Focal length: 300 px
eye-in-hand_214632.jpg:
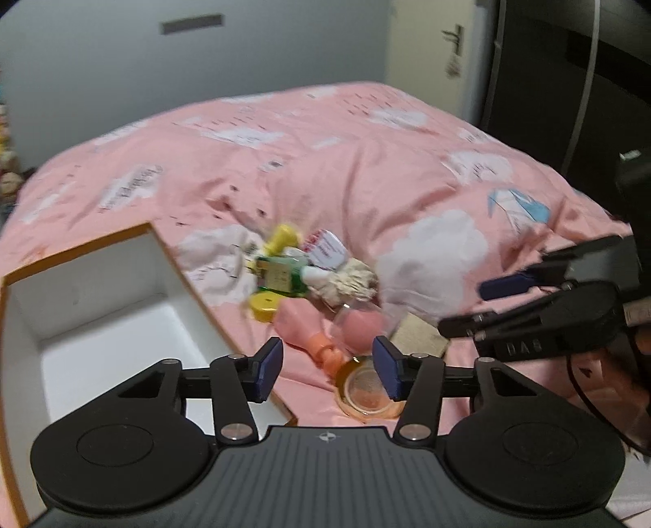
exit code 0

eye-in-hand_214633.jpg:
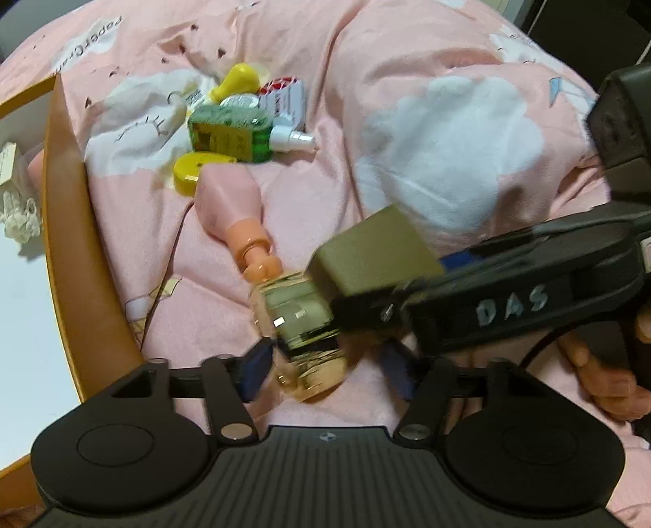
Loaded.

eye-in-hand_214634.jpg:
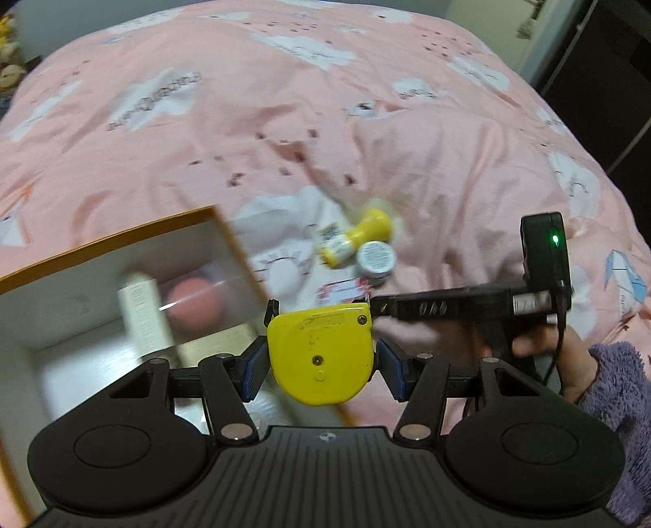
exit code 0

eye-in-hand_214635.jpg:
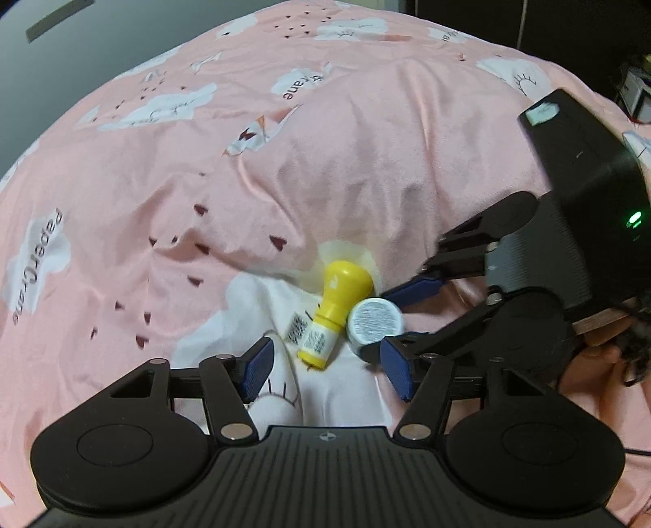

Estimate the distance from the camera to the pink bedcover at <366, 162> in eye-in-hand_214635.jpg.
approximately 22.1 cm

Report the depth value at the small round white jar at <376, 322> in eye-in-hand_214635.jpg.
approximately 21.2 cm

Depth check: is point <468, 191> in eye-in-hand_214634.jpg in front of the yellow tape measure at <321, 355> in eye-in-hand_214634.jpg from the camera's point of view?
no

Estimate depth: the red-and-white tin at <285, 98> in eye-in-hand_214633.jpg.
approximately 24.2 cm

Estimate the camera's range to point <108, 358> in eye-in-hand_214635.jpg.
approximately 17.8 cm

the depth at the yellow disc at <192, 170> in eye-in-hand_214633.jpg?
approximately 22.2 cm

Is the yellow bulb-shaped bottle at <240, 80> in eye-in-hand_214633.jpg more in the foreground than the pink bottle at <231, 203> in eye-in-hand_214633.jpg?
no

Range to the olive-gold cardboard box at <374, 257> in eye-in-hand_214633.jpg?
approximately 14.2 cm

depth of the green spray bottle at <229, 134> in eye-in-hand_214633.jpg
approximately 22.9 cm

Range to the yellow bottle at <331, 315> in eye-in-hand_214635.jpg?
approximately 22.0 cm

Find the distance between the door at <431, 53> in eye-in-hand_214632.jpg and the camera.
approximately 183.6 cm

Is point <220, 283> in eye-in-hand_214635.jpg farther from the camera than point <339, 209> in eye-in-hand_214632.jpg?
no

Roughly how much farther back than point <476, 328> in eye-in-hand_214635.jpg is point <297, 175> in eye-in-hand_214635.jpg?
approximately 10.0 cm

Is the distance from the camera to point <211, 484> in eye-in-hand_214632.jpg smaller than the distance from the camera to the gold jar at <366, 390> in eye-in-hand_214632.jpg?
yes

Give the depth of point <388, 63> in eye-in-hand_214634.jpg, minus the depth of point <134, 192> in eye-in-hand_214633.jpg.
38.1 cm

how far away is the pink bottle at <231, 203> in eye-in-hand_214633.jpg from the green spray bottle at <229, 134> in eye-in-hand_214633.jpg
approximately 8.0 cm

